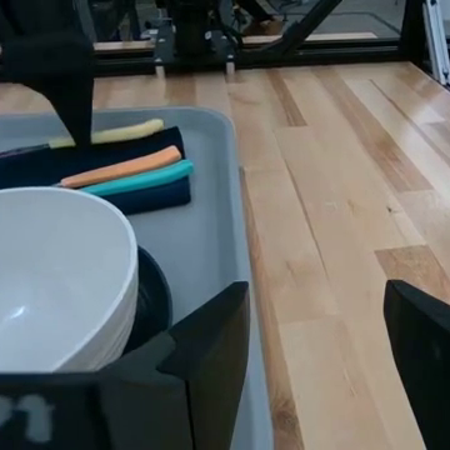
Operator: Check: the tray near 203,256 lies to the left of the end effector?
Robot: Yes
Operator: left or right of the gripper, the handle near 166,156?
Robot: That's left.
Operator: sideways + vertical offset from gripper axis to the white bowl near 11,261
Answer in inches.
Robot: Shift 6.9 inches to the left and 1.8 inches down.
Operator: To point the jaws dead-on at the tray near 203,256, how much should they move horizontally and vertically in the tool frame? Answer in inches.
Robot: The alignment correction needed for the tray near 203,256 in the gripper's own frame is 2.9 inches to the left and 2.8 inches down.
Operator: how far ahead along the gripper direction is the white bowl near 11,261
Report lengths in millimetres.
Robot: Estimated 125 millimetres.
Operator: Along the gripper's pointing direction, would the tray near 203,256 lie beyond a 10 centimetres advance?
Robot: Yes
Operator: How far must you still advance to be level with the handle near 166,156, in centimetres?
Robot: 28.8 centimetres forward.
